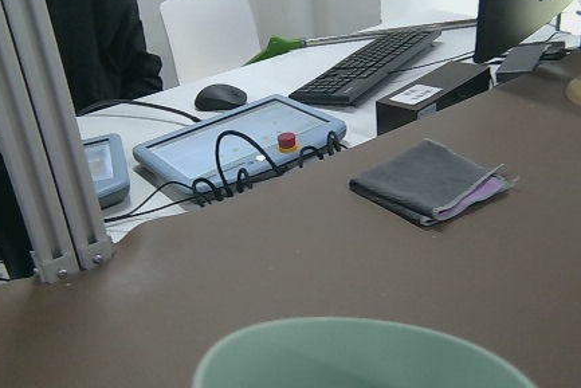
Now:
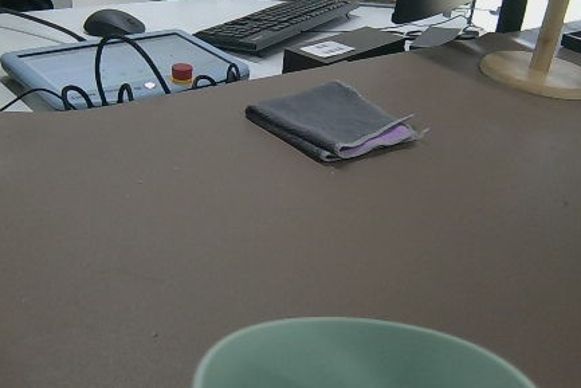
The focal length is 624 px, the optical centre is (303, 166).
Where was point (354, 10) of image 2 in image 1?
[438, 37]
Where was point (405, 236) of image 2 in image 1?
[506, 294]
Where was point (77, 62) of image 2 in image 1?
[195, 144]
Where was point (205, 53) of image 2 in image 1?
[304, 114]
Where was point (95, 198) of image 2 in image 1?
[238, 290]
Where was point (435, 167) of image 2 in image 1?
[529, 216]
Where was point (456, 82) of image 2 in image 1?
[543, 116]
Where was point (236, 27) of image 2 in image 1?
[328, 80]
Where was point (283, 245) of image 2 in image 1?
[399, 316]
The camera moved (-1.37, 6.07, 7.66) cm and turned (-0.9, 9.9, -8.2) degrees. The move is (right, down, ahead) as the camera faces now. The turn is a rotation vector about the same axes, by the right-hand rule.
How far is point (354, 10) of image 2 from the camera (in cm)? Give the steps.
In image 1: (438, 37)
Lens distortion: small
Without the rotation = (438, 37) rotated by (0.9, -9.9, 8.2) degrees = (346, 43)
Parallax in y = 43 - 10 = 33 px
Pixels from centre = 43 - 166 = -123 px
Depth = (focal length * move down - pixels from centre * move ahead) / parallax = (624 * 6.07 - (-123) * 7.66) / 33 = (3787.68 - (-942.18)) / 33 = 4729.86 / 33 = 143.3 cm
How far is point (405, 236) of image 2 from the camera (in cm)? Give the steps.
In image 1: (506, 294)
Lens distortion: small
Without the rotation = (506, 294) rotated by (0.9, -9.9, 8.2) degrees = (373, 298)
Parallax in y = 298 - 236 = 62 px
Pixels from centre = 298 - 166 = 132 px
Depth = (focal length * move down - pixels from centre * move ahead) / parallax = (624 * 6.07 - 132 * 7.66) / 62 = (3787.68 - 1011.12) / 62 = 2776.56 / 62 = 44.8 cm
